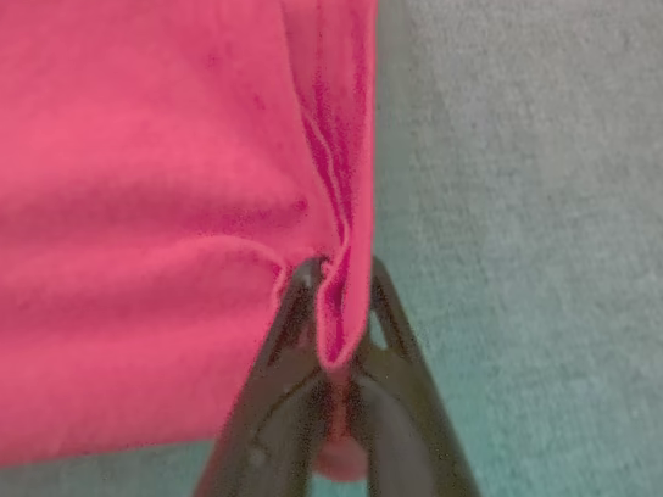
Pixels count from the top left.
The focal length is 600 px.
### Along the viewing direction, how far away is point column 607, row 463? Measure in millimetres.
128 millimetres

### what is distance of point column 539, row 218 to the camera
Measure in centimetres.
14.5 centimetres

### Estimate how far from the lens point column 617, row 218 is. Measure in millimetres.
148 millimetres

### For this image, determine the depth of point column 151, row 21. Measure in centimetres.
14.1 centimetres

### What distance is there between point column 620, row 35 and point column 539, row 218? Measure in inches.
2.7 inches

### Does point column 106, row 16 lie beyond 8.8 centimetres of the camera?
Yes

